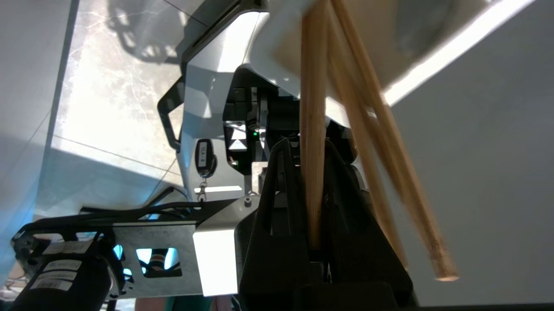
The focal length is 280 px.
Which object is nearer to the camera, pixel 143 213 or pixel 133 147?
pixel 143 213

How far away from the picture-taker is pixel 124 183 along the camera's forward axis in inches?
42.63

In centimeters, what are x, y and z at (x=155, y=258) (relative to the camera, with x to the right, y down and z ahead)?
(-16.4, 13.5, 38.1)

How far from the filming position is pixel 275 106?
24.55 inches

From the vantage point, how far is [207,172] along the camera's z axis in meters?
0.421

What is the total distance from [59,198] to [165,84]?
791mm

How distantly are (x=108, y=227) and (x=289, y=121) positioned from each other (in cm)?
41.7

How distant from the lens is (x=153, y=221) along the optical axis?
35.5 centimetres

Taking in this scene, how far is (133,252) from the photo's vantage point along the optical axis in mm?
375

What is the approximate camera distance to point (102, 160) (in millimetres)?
981

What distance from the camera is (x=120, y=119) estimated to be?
2.761 feet

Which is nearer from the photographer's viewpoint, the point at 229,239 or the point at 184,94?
the point at 229,239

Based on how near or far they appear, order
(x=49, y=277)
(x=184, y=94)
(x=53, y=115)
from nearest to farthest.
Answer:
(x=49, y=277), (x=184, y=94), (x=53, y=115)

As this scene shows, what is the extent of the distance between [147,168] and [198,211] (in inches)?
28.92

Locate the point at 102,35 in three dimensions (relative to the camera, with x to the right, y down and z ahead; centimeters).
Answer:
(-40.2, -28.9, 65.1)

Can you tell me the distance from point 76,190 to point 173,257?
38.42 inches

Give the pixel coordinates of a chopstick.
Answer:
[313, 129]

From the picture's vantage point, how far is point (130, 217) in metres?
0.360
